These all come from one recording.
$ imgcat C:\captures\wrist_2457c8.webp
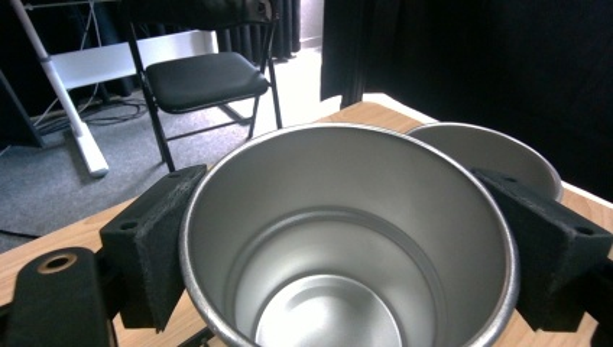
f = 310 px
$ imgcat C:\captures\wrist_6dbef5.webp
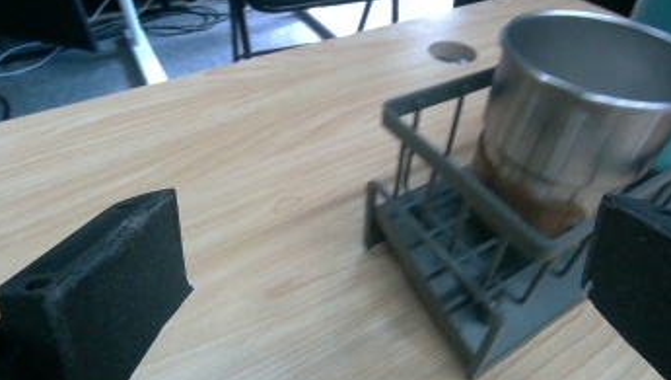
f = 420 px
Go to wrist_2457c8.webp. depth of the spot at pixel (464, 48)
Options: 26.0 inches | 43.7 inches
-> 43.7 inches
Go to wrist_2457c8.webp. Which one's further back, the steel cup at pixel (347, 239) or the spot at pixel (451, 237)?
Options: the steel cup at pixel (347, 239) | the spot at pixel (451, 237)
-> the steel cup at pixel (347, 239)
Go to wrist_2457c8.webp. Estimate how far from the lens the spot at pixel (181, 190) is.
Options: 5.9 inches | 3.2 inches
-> 3.2 inches
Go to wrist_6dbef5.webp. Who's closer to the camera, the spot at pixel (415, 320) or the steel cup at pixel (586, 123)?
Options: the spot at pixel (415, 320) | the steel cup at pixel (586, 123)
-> the steel cup at pixel (586, 123)
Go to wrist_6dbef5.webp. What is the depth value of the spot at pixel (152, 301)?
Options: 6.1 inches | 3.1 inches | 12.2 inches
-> 3.1 inches
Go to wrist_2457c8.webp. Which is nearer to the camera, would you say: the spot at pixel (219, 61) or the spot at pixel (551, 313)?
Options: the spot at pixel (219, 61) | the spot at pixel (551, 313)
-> the spot at pixel (551, 313)
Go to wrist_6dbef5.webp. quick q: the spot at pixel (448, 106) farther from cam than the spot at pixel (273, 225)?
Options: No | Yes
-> Yes
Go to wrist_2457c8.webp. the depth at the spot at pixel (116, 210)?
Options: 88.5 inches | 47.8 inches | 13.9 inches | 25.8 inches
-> 13.9 inches
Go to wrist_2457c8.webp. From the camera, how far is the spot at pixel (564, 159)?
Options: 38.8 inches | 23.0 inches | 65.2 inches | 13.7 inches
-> 38.8 inches
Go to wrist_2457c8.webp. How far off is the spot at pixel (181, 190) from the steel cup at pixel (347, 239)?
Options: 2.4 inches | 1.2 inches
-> 2.4 inches
